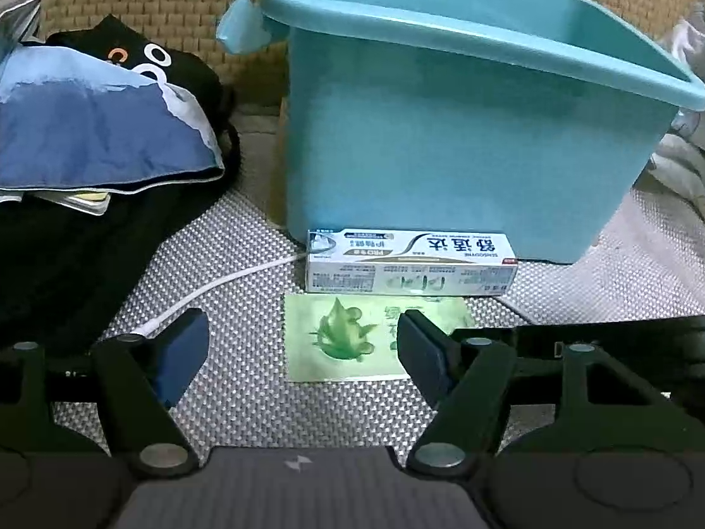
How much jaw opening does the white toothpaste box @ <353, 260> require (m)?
0.04
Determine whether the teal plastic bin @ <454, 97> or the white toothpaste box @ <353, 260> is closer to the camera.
teal plastic bin
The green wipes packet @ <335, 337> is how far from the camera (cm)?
24
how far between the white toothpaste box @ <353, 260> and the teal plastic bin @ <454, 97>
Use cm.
10
